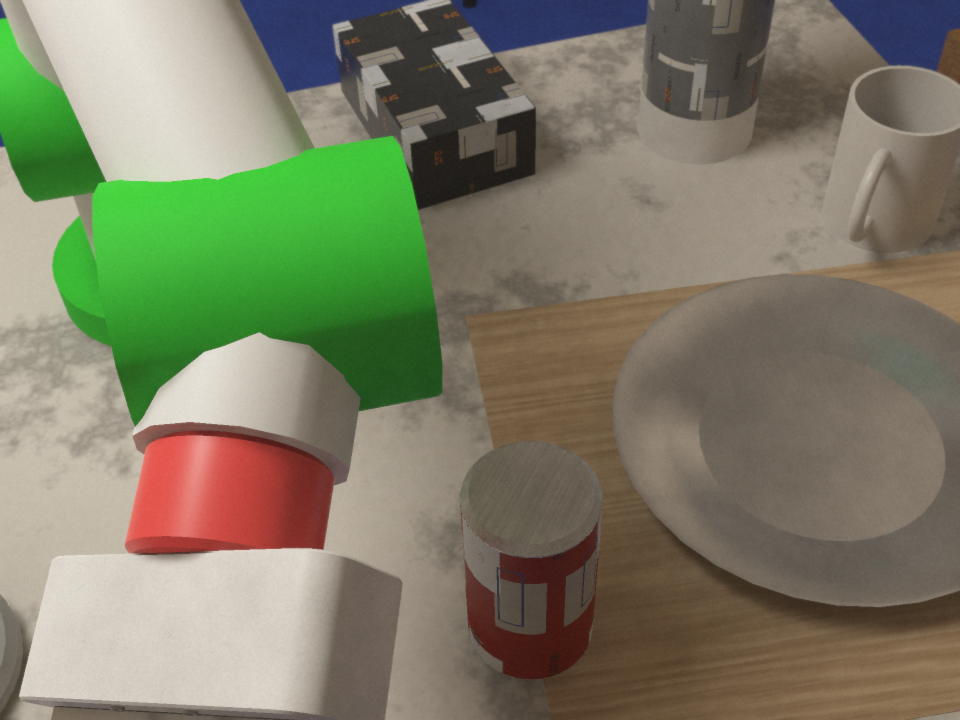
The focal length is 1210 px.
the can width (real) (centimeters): 6.2
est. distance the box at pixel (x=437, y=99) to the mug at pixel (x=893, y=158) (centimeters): 31.5
